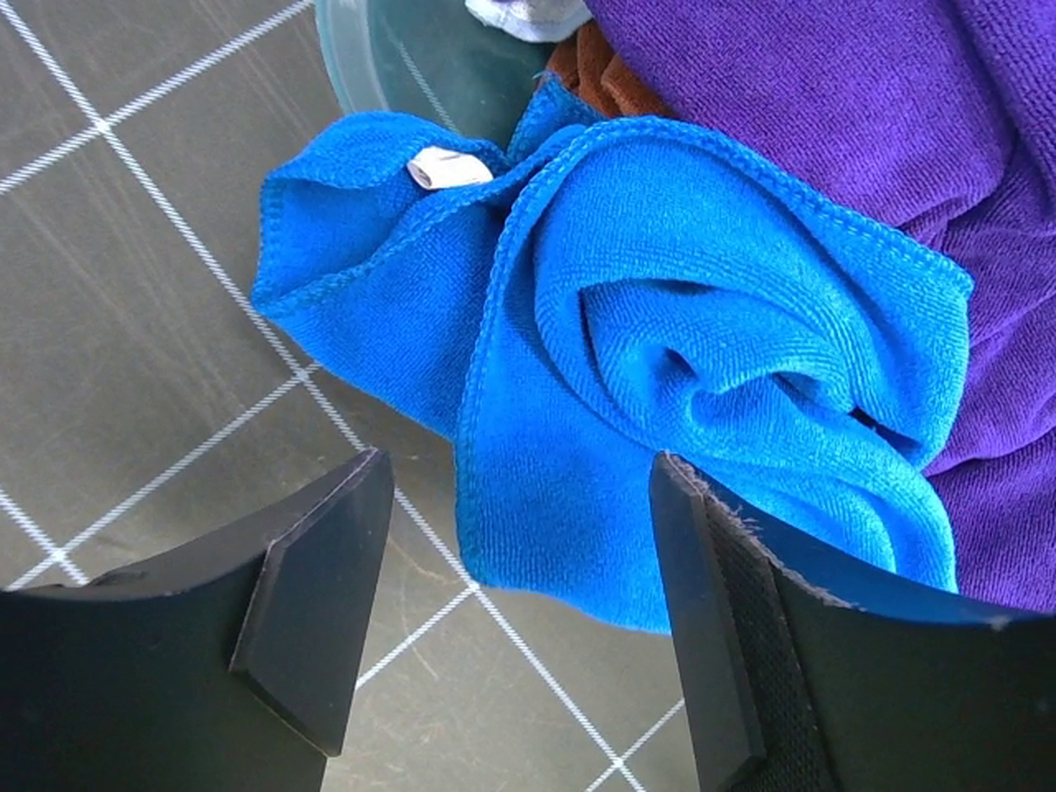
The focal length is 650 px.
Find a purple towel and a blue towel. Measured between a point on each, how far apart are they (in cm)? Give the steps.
Purple towel: at (911, 108), depth ≈ 17.2 cm
Blue towel: at (629, 297), depth ≈ 15.7 cm
Offset across the image ≈ 9.5 cm
Depth offset = 17.2 − 15.7 = 1.5 cm
Total distance = √(offset across the image² + depth offset²) = √(9.5² + 1.5²) = 9.6 cm
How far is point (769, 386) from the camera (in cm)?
17.7
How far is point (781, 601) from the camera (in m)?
0.08
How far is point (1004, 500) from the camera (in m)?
0.23
